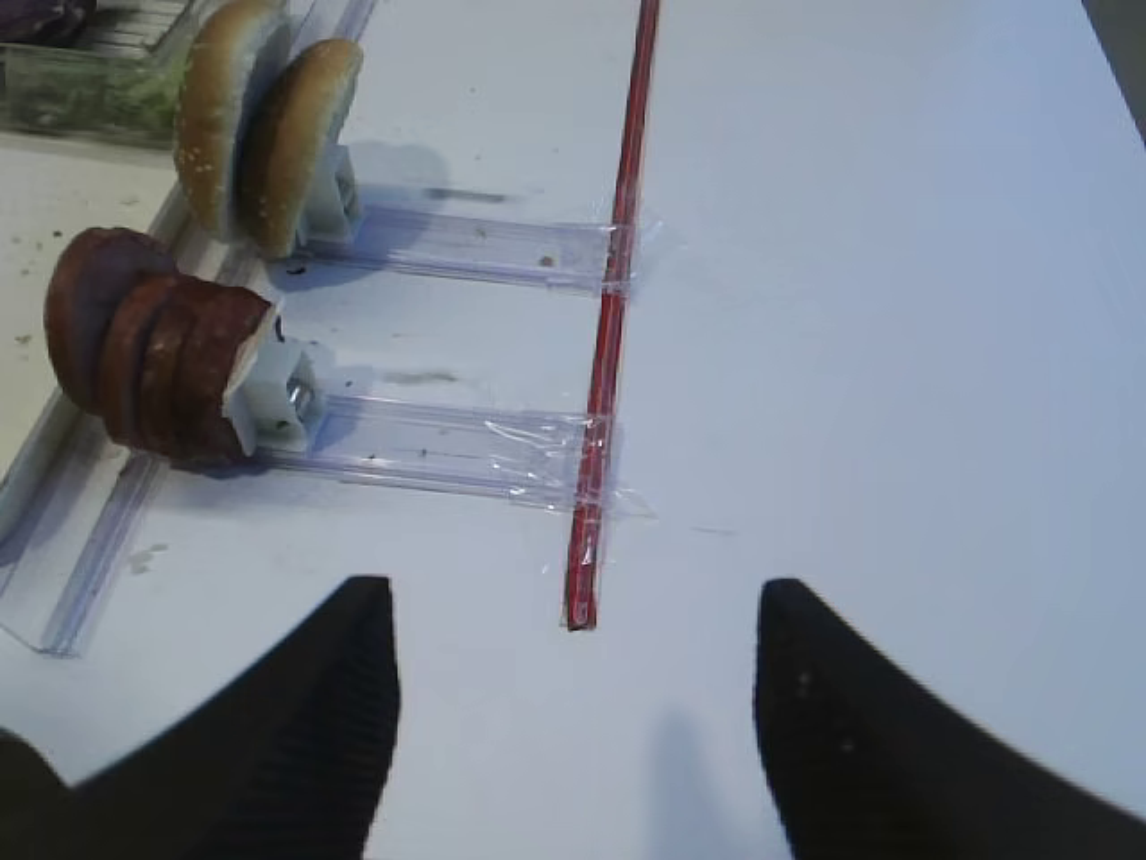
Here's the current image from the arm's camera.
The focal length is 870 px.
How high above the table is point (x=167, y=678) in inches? 0.0
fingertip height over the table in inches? 6.7
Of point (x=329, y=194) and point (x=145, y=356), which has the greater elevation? point (x=145, y=356)
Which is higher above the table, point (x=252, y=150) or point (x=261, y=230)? point (x=252, y=150)
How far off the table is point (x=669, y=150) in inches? 0.0
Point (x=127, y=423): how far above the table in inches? 1.6
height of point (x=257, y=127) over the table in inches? 3.0
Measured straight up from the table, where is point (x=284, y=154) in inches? 2.8
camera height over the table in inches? 11.2
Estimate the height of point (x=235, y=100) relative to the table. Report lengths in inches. 3.8
